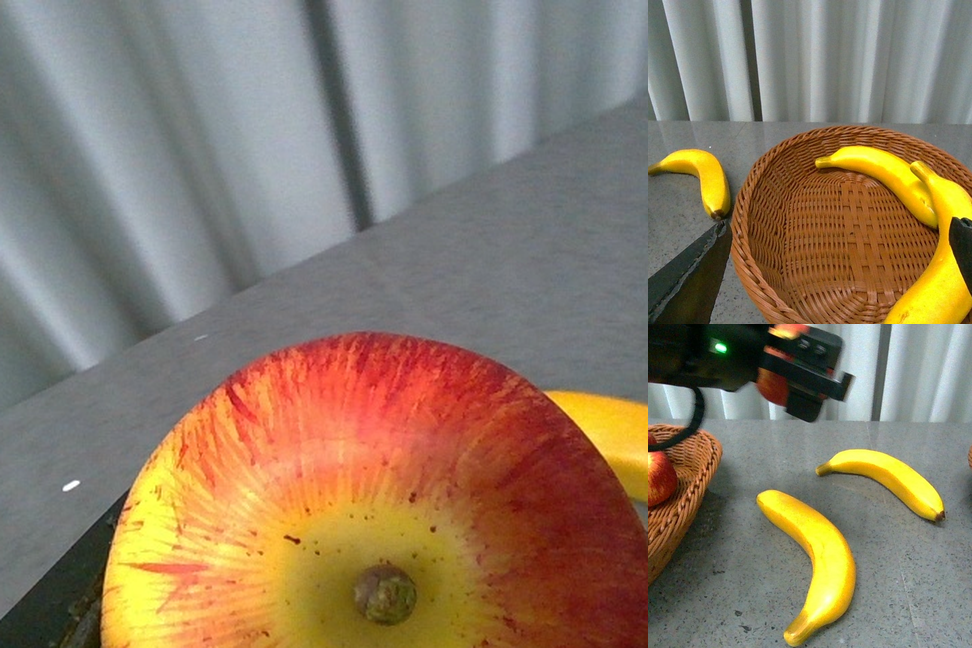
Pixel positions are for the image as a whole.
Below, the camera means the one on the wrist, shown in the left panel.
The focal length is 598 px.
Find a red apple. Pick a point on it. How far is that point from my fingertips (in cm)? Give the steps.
Where the fingertips would meet: at (340, 493), depth ~ 10.2 cm
Red apple: at (388, 539), depth ~ 6.5 cm
Ahead = object depth - fingertip depth = 6.5 - 10.2 = -3.7 cm
Right of the fingertips ~ 0.2 cm
Down from the fingertips ~ -0.2 cm
Distance = sqrt(ahead**2 + right**2 + down**2) = sqrt((-3.7)**2 + 0.2**2 + (-0.2)**2) = 3.7 cm
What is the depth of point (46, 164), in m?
0.378
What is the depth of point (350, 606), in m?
0.064
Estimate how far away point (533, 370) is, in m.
0.328
